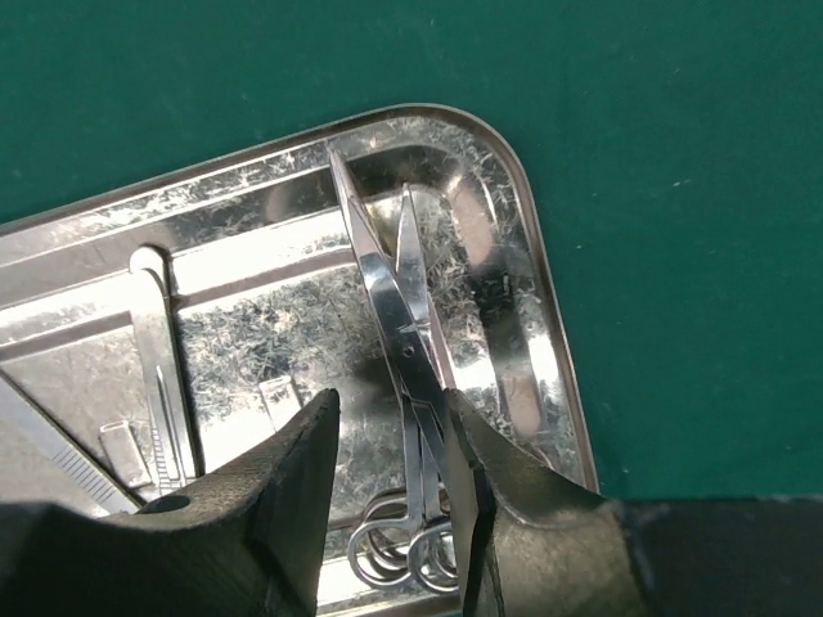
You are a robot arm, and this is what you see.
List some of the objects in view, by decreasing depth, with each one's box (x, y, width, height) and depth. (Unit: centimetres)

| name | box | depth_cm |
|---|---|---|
| silver surgical scissors | [329, 150, 128, 444] | 17.5 |
| metal scalpel handle | [0, 374, 139, 140] | 16.9 |
| metal tray | [0, 105, 597, 509] | 16.1 |
| metal scalpel handle | [130, 247, 68, 247] | 16.0 |

